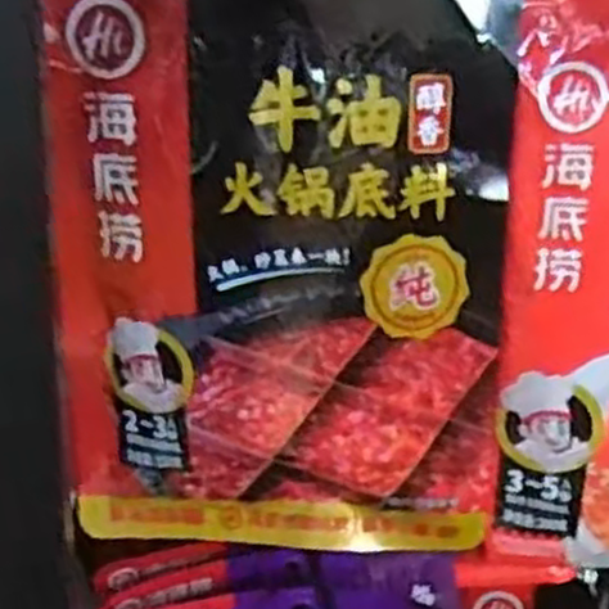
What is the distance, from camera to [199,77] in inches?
13.30

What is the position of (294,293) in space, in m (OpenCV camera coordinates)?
(-0.003, -0.004, 0.353)

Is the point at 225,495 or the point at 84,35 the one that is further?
the point at 225,495

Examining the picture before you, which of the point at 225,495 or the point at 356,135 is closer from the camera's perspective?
the point at 356,135

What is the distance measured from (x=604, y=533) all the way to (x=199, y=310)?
174 mm

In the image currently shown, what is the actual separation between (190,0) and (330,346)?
122mm

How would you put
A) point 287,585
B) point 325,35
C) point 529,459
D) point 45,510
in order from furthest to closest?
point 287,585 > point 529,459 > point 325,35 > point 45,510

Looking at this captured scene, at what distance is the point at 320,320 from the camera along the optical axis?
355 millimetres

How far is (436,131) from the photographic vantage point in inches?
13.04

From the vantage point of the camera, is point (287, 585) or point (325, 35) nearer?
point (325, 35)

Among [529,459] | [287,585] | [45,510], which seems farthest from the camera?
[287,585]

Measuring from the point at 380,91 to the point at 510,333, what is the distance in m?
0.095

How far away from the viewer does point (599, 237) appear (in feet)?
1.122

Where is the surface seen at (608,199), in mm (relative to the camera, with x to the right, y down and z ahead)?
(101, -35, 339)

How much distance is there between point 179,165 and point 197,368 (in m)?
0.071

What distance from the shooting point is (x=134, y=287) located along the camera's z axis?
360 mm

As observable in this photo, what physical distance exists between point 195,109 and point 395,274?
0.085m

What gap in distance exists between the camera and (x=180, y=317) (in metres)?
0.359

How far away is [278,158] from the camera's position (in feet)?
1.111

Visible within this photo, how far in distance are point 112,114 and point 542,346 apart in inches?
6.51

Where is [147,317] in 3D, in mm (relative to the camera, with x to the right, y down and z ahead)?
(-55, 5, 363)

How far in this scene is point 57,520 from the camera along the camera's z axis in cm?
24.5

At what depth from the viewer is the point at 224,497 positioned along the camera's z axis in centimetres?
39.3
